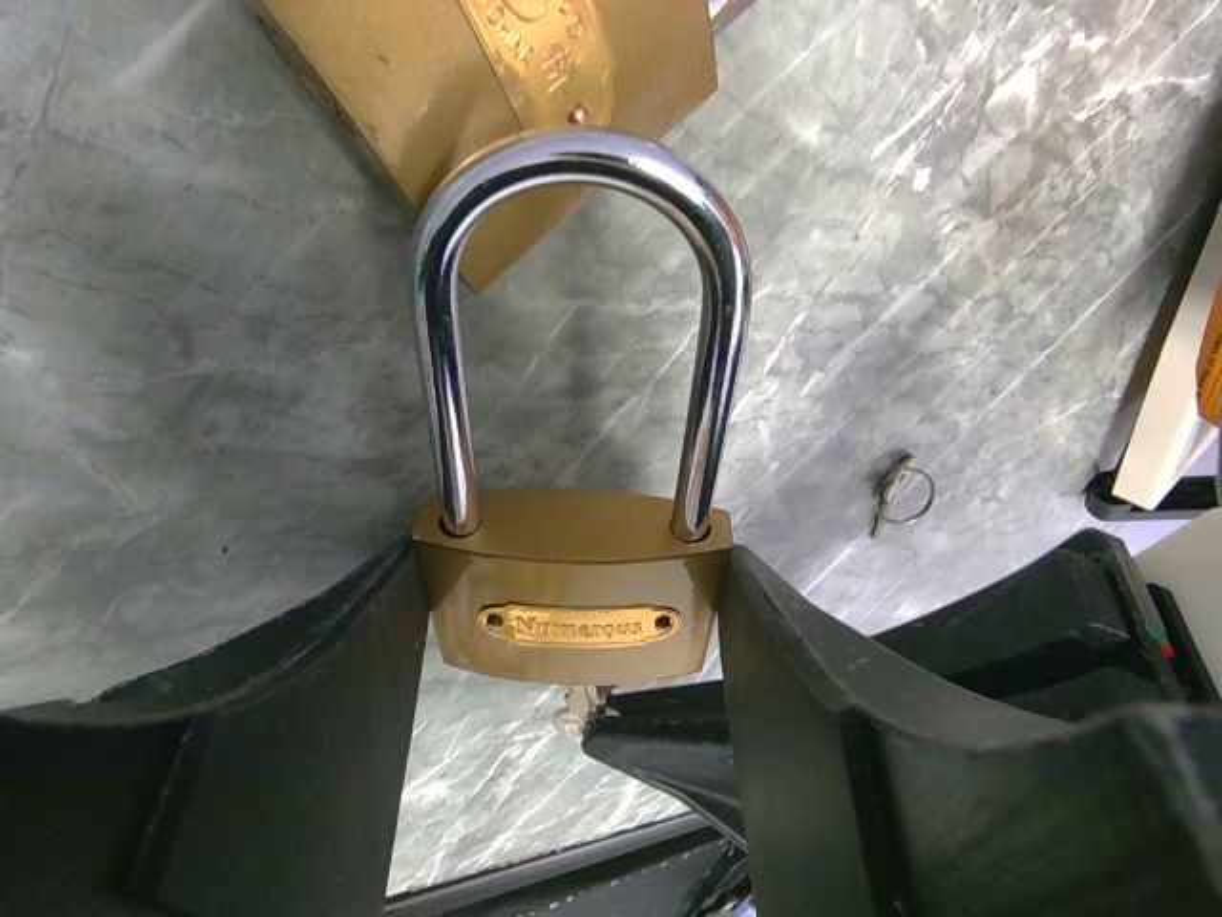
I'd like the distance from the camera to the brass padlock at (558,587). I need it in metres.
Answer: About 0.136 metres from the camera.
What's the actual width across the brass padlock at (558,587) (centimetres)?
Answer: My estimate is 4.7 centimetres.
